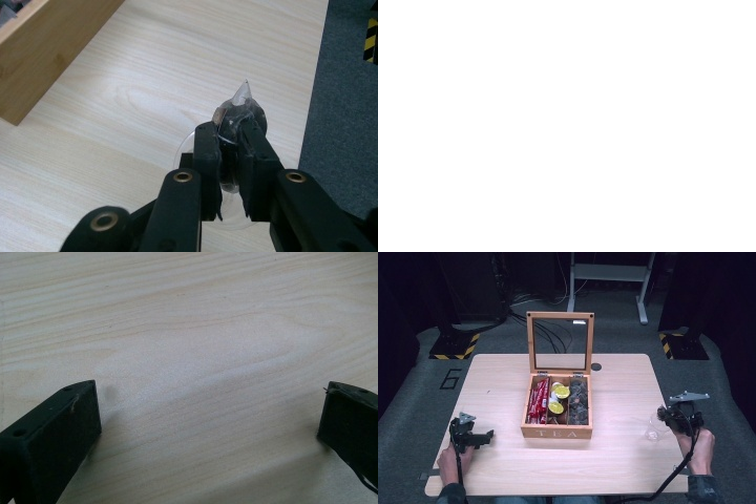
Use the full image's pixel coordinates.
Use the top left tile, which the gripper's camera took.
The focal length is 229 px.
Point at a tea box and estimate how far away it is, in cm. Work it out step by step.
Position in the image: (30, 51)
Opposite edges: (12, 18), (67, 66)
Size in the image = √((67 - 12)² + (66 - 18)²) = 73 px
True size ≈ 7.2 cm
Distance from the camera = focal length · true size / size in the image = 229 · 7.2 / 73 = 22.6 cm
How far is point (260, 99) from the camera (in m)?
0.285
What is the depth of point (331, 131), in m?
1.067
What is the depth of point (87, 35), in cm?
28.7
